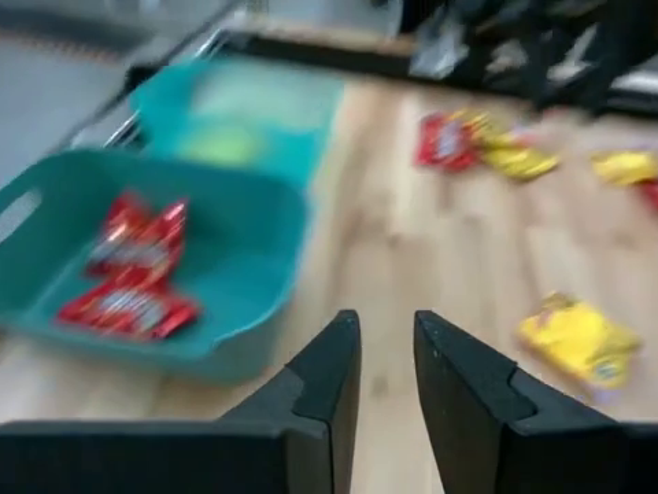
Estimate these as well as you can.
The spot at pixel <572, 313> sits 32.7 centimeters from the camera.
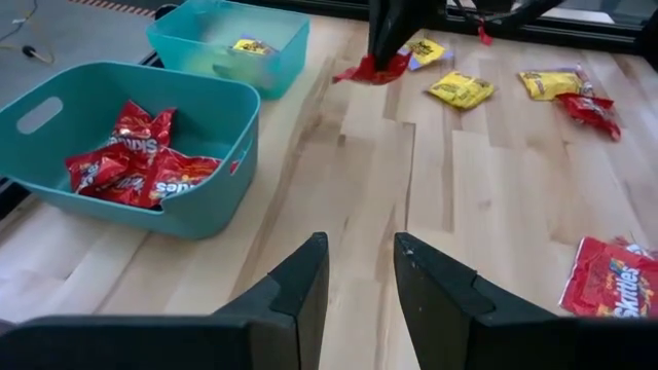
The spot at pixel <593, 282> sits 27.1 centimeters from the camera.
